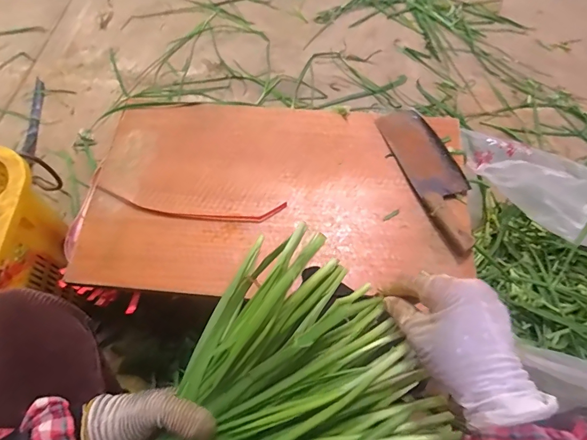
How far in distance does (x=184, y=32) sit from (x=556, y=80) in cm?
112.1

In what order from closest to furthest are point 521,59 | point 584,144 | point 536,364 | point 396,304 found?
1. point 396,304
2. point 536,364
3. point 584,144
4. point 521,59

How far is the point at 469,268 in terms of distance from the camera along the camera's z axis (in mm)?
591

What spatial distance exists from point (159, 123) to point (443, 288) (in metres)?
0.592

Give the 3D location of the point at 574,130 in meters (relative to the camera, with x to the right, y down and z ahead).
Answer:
(0.755, -0.242, 1.064)

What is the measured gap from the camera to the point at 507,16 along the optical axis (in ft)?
4.127

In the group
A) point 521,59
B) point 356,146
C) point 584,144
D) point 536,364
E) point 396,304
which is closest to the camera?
point 396,304

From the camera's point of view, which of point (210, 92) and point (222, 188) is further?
point (210, 92)

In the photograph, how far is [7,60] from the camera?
1235mm

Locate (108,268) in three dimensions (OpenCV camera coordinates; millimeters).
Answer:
(-280, 73, 599)

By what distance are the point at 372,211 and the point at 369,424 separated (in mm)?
350

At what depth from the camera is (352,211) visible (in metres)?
0.633

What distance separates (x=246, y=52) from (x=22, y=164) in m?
0.770

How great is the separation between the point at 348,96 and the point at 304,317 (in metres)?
0.884

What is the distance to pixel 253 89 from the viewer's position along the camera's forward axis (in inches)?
45.18

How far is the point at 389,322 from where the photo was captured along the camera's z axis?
353mm

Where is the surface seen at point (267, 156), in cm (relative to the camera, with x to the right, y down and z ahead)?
(-4.4, -10.7, 66.9)

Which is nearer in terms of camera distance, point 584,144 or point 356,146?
point 356,146

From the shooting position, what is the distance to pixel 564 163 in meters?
0.842

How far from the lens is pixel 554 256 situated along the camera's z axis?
0.812 meters

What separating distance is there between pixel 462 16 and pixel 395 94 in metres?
0.395

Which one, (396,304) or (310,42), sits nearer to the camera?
(396,304)

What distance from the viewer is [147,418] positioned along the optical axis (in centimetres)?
32.2
